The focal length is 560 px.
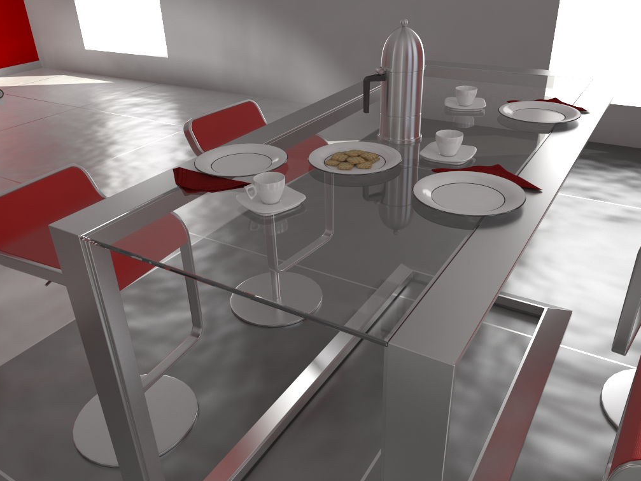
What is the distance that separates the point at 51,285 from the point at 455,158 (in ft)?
7.26

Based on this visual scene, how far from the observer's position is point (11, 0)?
22.9 ft

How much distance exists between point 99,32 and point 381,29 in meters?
4.02

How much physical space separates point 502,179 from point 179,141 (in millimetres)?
3841

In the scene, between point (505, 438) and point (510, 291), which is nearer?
point (505, 438)

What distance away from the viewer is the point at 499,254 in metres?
0.92

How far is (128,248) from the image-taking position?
0.98 m

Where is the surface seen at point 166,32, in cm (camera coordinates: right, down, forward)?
(-166, -225, 609)

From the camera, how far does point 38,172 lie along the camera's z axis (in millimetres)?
4098

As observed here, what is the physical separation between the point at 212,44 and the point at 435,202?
5290 millimetres

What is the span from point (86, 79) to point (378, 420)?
6.26 m

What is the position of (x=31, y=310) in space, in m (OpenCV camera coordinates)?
(-1.31, 0.32, 2.56)

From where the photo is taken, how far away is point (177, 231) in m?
1.03

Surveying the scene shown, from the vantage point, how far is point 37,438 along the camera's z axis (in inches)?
74.9

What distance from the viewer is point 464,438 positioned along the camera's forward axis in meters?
1.85

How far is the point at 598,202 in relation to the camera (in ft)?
11.1

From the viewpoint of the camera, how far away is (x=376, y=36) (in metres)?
4.85

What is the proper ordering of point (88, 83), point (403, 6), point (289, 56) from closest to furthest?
point (403, 6)
point (289, 56)
point (88, 83)

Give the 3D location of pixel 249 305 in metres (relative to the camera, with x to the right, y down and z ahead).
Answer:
(-0.32, 0.29, 2.53)

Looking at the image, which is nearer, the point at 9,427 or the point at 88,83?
the point at 9,427

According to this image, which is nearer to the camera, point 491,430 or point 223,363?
point 491,430

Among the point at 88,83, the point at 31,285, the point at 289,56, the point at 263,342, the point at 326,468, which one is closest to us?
the point at 326,468

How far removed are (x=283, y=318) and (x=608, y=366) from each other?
50.7 inches
